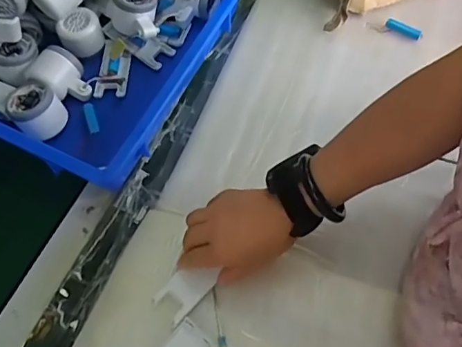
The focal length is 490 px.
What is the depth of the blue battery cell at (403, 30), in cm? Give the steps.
Opposite edges: (385, 22), (422, 36)
Real span ≈ 5.6 cm
Apparent span = √((422 − 385)² + (36 − 22)²) = 40 px
Depth = focal length × real span / apparent span = 490 × 5.6 / 40 = 68.6 cm
